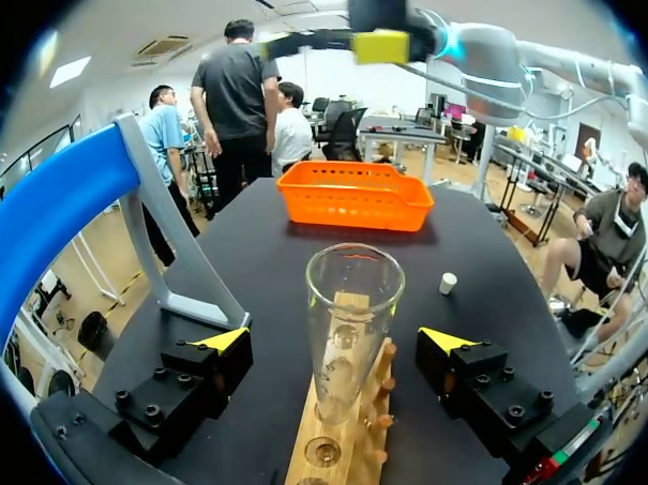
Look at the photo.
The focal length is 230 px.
Question: Along the viewing direction, how far away is point (259, 185)?
Answer: Approximately 64.7 centimeters.

Question: Who is nearer to the camera, point (258, 273) or point (241, 418)?
Answer: Going with point (241, 418).

Question: Find the depth of point (190, 255).
Answer: Approximately 19.5 centimeters.

Question: depth from camera for point (485, 328)
Answer: The depth is 23.4 centimeters.

Question: Point (405, 274) from point (241, 418), distance?
Answer: About 29.5 centimeters.

